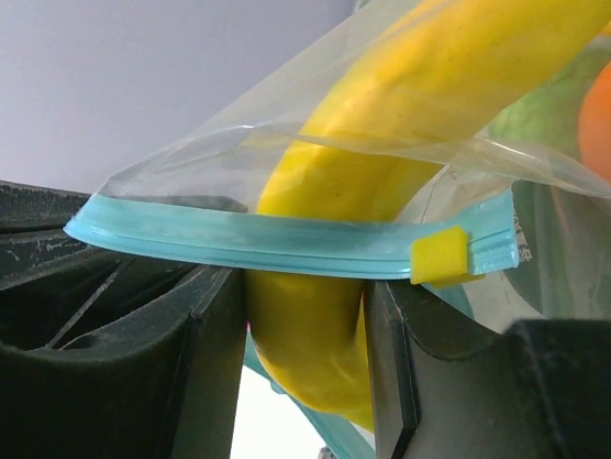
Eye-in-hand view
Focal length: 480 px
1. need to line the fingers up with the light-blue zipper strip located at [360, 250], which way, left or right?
right
